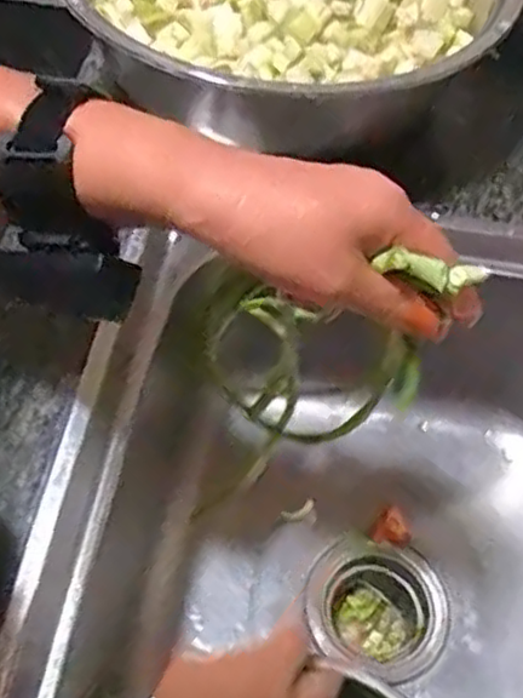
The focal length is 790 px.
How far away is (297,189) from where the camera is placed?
329mm

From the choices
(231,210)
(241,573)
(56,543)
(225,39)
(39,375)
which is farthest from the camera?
(241,573)

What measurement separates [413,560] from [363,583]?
4.5 cm

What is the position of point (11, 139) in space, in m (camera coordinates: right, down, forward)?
(-0.105, -0.088, 0.332)

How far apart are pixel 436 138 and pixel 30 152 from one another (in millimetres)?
365

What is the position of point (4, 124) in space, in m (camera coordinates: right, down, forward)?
(-0.109, -0.095, 0.334)

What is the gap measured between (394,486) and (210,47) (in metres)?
0.376

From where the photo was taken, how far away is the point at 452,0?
23.70 inches

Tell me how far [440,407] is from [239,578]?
225 millimetres

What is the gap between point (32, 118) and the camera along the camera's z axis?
0.331 metres

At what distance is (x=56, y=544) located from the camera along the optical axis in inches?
17.06

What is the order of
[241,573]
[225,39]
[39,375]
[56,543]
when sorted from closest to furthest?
[56,543], [39,375], [225,39], [241,573]

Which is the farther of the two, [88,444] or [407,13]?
[407,13]

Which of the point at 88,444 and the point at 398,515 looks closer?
the point at 88,444

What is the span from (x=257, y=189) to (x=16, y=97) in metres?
0.111

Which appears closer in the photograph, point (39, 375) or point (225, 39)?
point (39, 375)

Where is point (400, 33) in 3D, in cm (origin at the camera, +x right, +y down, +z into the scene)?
(10.2, -23.3, 57.4)

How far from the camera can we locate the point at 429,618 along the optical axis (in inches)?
23.91

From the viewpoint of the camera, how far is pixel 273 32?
0.562 meters

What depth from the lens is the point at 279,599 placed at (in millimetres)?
607

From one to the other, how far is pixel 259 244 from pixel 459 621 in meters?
0.409

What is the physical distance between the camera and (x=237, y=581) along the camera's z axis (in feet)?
2.020

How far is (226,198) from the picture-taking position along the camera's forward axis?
1.061 feet
